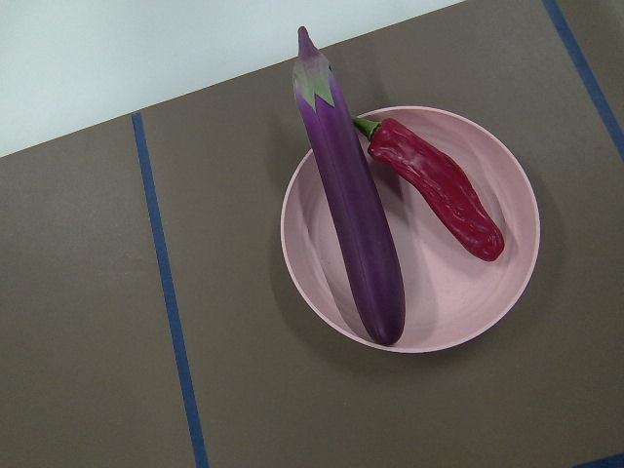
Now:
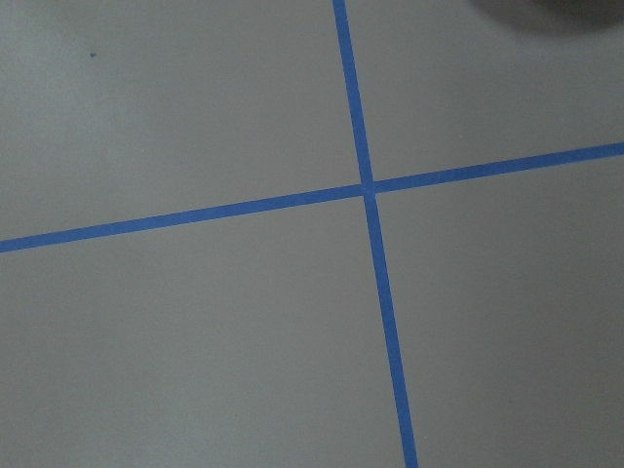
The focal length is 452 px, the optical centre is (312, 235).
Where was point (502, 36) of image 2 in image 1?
[340, 380]
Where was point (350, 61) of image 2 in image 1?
[195, 420]
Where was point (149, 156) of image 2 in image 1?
out of view
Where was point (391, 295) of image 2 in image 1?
out of view
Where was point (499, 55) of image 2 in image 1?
[340, 401]
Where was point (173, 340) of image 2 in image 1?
out of view
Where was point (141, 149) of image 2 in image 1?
out of view
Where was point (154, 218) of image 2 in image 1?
out of view
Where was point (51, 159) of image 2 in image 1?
out of view
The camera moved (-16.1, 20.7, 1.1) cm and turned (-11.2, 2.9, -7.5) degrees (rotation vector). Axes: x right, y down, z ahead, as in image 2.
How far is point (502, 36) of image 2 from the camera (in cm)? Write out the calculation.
Same point in image 1: (340, 380)
Lens distortion: small
With the camera's turn undone = (340, 380) rotated by (11.2, -2.9, 7.5) degrees = (304, 288)
Disparity in y = 288 − 36 = 252 px
Pixels from centre = 288 − 235 = 53 px
Depth = (focal length × move down − pixels from centre × move ahead) ÷ disparity = (452 × 20.7 − 53 × 1.1) ÷ 252 = (9356.4 − 58.3) ÷ 252 = 9298.1 ÷ 252 = 36.9 cm
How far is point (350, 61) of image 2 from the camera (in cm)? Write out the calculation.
Same point in image 1: (195, 420)
Lens distortion: small
With the camera's turn undone = (195, 420) rotated by (11.2, -2.9, 7.5) degrees = (161, 308)
Disparity in y = 308 − 61 = 247 px
Pixels from centre = 308 − 235 = 73 px
Depth = (focal length × move down − pixels from centre × move ahead) ÷ disparity = (452 × 20.7 − 73 × 1.1) ÷ 247 = (9356.4 − 80.3) ÷ 247 = 9276.1 ÷ 247 = 37.6 cm
